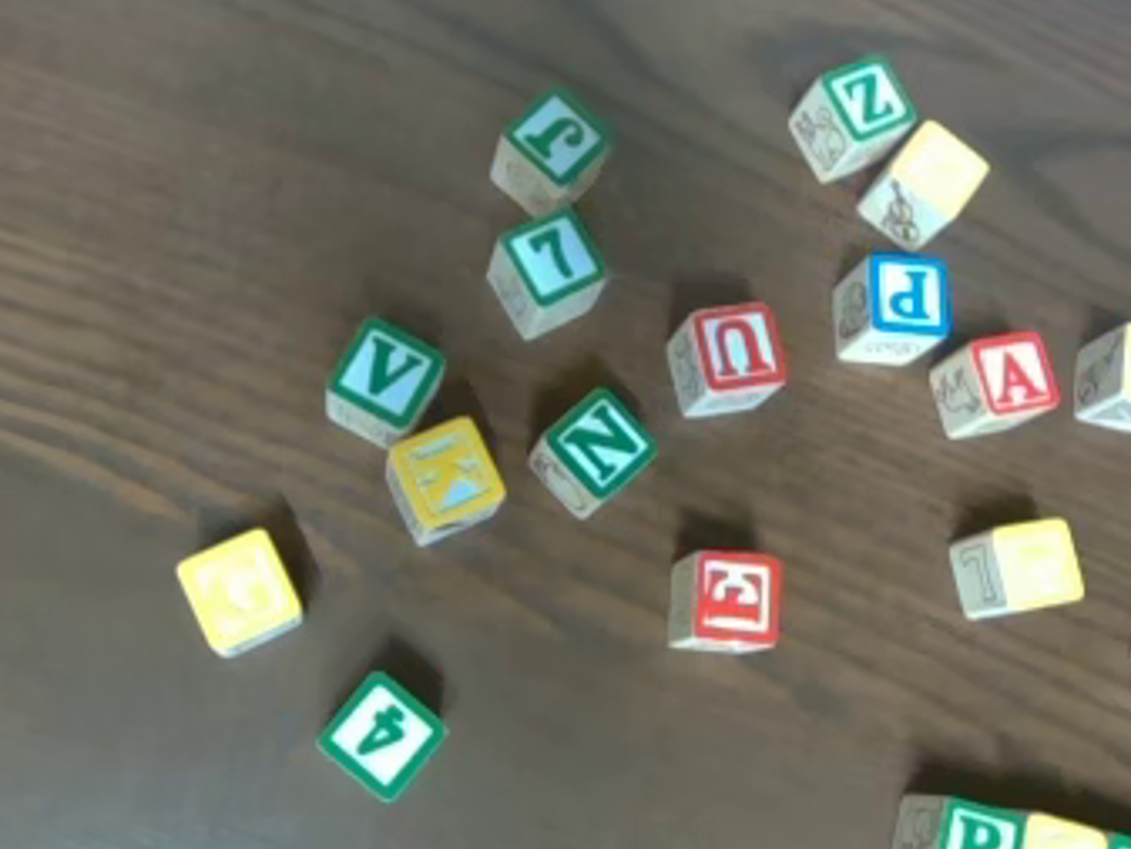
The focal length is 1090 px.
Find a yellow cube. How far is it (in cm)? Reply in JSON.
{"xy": [239, 588], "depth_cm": 34.0}
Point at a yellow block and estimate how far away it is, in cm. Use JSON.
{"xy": [1068, 847], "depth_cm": 36.5}
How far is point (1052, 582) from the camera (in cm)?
38.1
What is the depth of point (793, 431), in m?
0.409
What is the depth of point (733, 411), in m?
0.407
